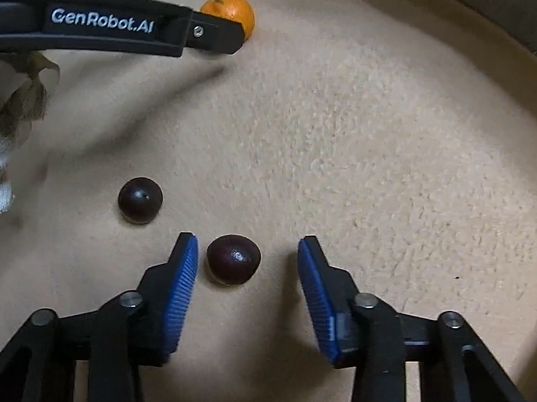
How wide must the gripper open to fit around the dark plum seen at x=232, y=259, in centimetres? 2.4 centimetres
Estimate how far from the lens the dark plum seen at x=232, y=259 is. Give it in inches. 4.9 inches
